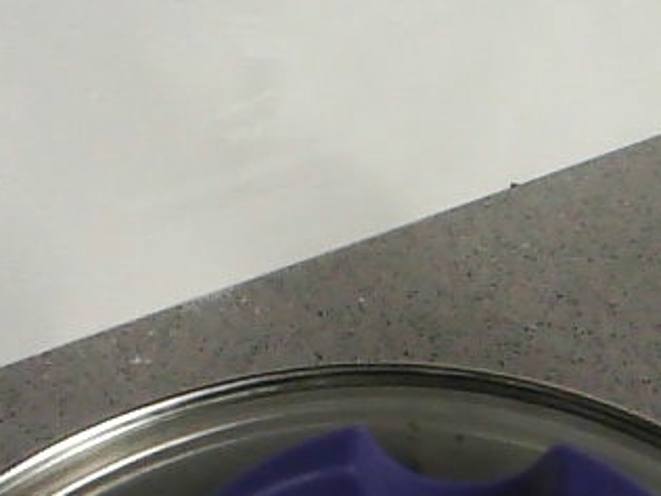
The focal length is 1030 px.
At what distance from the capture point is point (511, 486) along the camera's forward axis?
0.101 m

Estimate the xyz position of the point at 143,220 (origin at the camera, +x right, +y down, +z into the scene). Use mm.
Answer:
(-70, -10, 403)

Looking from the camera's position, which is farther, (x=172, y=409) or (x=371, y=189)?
(x=371, y=189)

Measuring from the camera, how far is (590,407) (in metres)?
0.178

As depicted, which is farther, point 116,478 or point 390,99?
point 390,99

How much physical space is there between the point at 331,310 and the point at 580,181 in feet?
0.525

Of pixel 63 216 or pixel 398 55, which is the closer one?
pixel 63 216

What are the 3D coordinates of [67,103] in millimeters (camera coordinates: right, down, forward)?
(-85, -47, 358)

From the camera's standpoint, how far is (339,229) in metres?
0.463

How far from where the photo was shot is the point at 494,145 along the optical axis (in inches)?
19.09

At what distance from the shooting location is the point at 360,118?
0.431m

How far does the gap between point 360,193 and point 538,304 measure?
92mm

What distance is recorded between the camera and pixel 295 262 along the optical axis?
0.457 m

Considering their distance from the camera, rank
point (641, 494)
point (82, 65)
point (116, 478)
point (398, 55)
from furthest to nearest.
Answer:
point (398, 55)
point (82, 65)
point (116, 478)
point (641, 494)

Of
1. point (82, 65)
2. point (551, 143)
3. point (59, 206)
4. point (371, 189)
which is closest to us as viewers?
point (82, 65)

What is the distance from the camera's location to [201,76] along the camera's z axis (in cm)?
37.9

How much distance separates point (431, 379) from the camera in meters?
0.187

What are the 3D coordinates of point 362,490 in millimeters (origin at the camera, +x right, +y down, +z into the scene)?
(3, 24, 100)

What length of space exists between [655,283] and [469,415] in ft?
0.960

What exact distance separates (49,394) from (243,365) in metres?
0.070

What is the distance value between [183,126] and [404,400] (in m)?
0.226

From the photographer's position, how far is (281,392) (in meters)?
0.183

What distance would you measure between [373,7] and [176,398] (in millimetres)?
254
